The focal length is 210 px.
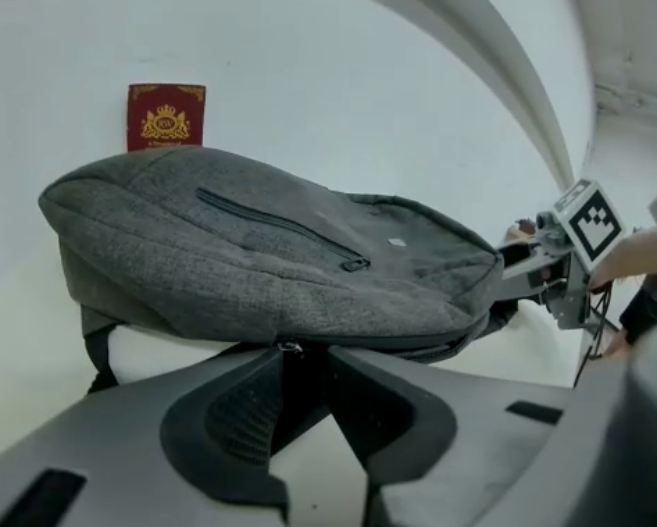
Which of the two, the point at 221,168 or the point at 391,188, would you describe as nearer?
the point at 221,168

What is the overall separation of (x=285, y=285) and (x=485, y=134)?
110.7 cm

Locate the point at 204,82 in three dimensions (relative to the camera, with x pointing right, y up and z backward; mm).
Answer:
(-248, 373, -298)

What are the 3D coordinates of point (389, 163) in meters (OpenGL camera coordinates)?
(0.196, 0.308, -0.606)

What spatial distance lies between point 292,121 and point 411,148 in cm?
40.3

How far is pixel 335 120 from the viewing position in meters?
0.465

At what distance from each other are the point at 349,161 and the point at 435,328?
53.6cm

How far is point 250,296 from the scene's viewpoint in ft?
0.326

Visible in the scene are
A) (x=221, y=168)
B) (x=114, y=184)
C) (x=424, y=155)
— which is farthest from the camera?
(x=424, y=155)

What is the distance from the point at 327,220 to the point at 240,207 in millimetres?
79

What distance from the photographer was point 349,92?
0.436 m

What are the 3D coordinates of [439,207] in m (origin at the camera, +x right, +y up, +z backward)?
(0.474, 0.227, -0.828)

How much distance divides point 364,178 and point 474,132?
22.80 inches

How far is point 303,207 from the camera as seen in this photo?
18.2 cm

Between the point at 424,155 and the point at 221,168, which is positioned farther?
the point at 424,155

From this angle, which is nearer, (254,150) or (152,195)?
(152,195)

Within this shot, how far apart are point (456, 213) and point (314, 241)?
3.215ft

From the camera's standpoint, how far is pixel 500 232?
1309 millimetres

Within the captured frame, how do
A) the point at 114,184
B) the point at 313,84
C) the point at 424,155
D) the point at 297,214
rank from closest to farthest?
the point at 114,184, the point at 297,214, the point at 313,84, the point at 424,155

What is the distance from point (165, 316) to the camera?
0.092m

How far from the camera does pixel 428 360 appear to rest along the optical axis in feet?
0.403

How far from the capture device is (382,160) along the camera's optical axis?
590 mm

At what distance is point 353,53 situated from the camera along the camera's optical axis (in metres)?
0.379
